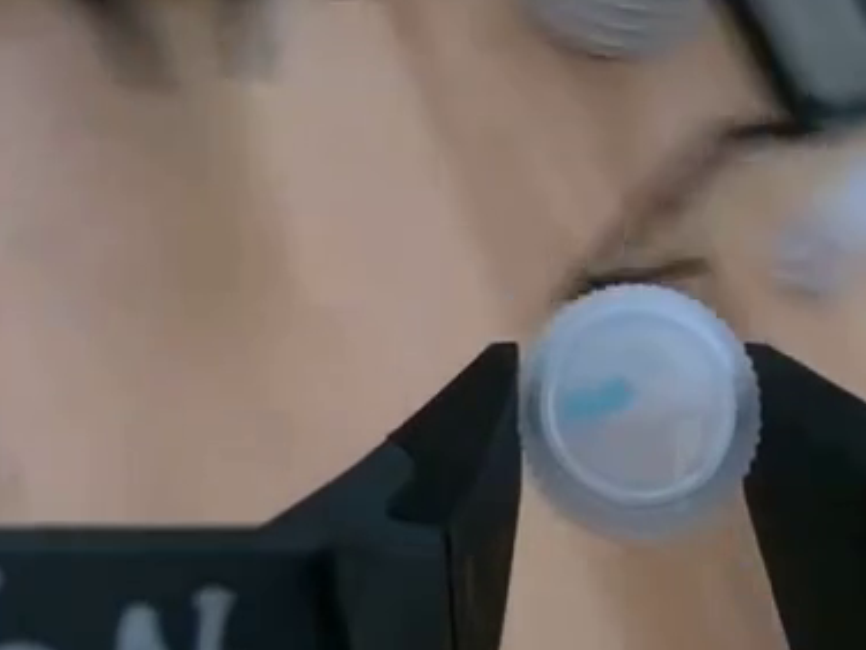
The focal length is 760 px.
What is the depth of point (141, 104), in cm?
40.5
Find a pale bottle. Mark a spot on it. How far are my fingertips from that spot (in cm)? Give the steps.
Where the fingertips would meet: pixel (617, 405), depth ≈ 10.9 cm
Pale bottle: pixel (636, 411), depth ≈ 9.6 cm
Forward = object depth - fingertip depth = 9.6 - 10.9 = -1.3 cm
Right of the fingertips ≈ 0.1 cm
Down from the fingertips ≈ -0.1 cm
Straight-line distance = sqrt(forward^2 + right^2 + down^2) = sqrt((-1.3)^2 + 0.1^2 + (-0.1)^2) = 1.3 cm
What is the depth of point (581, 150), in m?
0.47
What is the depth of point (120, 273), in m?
0.37
